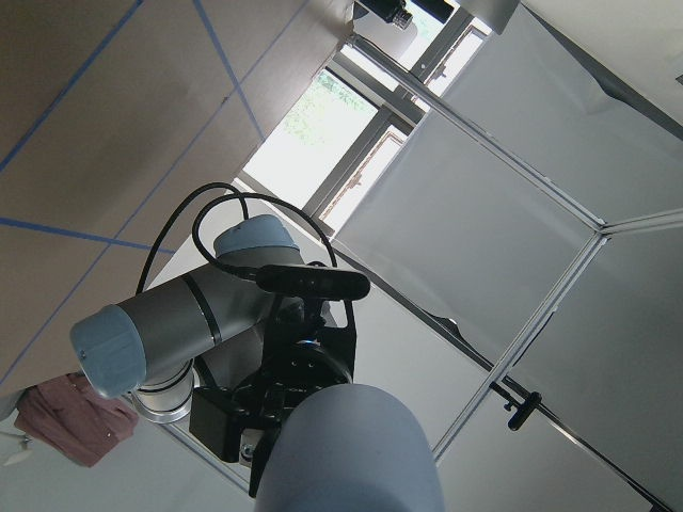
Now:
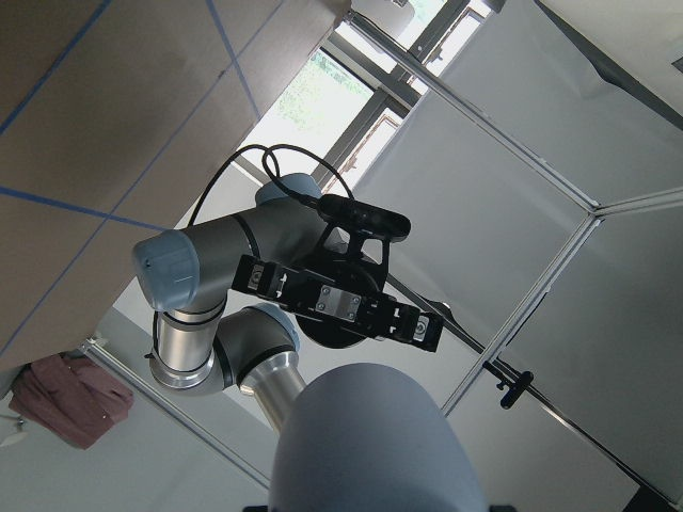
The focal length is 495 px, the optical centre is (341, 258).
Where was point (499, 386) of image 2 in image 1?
[507, 407]
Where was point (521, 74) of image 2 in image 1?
[525, 90]
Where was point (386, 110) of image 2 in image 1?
[391, 127]
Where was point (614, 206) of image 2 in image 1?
[620, 225]
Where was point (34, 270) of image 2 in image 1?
[38, 296]
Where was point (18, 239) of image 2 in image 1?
[21, 267]
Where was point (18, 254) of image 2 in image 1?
[21, 282]
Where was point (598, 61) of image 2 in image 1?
[602, 77]
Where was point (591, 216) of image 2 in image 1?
[598, 234]
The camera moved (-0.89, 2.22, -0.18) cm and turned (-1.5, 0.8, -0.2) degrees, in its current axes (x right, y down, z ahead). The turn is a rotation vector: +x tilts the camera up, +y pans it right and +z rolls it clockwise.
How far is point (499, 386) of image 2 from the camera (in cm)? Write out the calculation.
In image 1: (507, 407)
Lens distortion: small
Without the rotation = (507, 407) rotated by (1.5, -0.8, 0.2) degrees = (498, 393)
Shift in y = 393 - 386 = 7 px, too small to triangulate
Estimated depth ≈ 134.7 cm
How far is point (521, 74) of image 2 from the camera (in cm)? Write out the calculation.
In image 1: (525, 90)
Lens distortion: small
Without the rotation = (525, 90) rotated by (1.5, -0.8, 0.2) degrees = (519, 77)
Shift in y = 77 - 74 = 3 px, too small to triangulate
Estimated depth ≈ 270.4 cm
